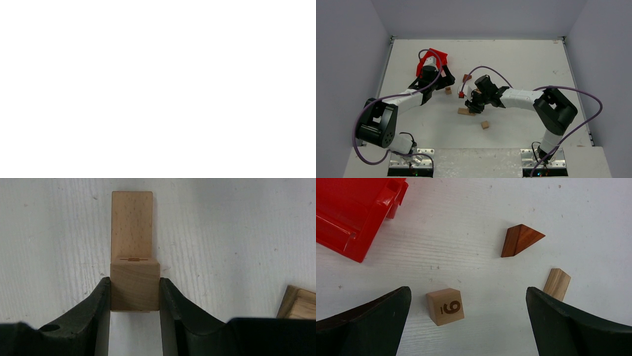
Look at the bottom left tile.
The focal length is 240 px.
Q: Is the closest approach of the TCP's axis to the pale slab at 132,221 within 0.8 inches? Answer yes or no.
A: Yes.
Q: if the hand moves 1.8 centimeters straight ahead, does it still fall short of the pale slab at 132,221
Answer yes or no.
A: Yes.
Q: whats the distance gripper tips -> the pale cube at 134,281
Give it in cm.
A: 0.9 centimeters.
